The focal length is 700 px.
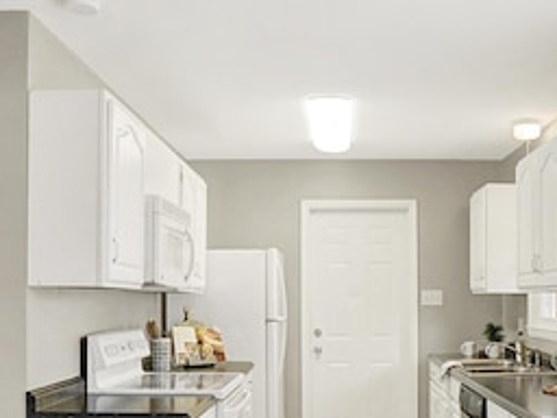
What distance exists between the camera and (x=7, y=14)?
2.95m

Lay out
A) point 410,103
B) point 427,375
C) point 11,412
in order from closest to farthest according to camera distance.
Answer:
point 11,412 → point 410,103 → point 427,375

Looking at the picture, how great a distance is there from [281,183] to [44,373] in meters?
3.09

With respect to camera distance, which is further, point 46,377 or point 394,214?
point 394,214

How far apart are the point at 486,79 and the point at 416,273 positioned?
7.46ft

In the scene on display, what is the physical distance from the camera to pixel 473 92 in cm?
382

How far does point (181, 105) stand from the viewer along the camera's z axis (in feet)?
13.8

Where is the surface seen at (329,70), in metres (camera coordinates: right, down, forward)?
(0.26, -0.66, 3.54)

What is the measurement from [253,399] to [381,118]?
206 centimetres

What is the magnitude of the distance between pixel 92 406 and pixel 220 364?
5.63 ft

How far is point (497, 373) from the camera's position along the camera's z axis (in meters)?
4.04

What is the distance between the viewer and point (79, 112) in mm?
2866

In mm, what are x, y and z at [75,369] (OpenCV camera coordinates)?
(-936, 749, 3251)

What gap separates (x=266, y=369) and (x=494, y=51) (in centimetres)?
264

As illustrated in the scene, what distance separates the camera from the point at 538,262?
3506 mm

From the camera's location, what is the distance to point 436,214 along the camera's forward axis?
220 inches

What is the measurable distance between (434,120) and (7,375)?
9.47ft

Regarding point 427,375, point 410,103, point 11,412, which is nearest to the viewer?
point 11,412

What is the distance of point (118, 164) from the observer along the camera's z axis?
9.67 ft

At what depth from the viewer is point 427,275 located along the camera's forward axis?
18.1ft

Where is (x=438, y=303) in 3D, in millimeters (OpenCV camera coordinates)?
(1295, 767, 5487)

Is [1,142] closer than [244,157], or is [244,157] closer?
[1,142]

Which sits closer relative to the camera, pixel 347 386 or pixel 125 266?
pixel 125 266
